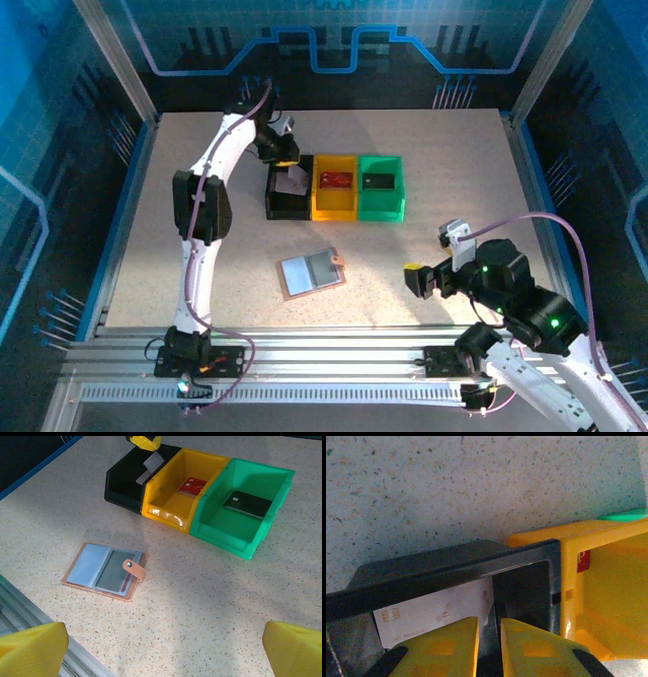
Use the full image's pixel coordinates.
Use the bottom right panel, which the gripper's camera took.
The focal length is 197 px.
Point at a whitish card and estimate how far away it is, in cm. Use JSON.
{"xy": [431, 614], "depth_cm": 15.8}
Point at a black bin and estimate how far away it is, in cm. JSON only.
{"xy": [452, 566], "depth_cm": 8.7}
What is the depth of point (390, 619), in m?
0.145
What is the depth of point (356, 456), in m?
0.124
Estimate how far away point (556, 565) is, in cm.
10.9
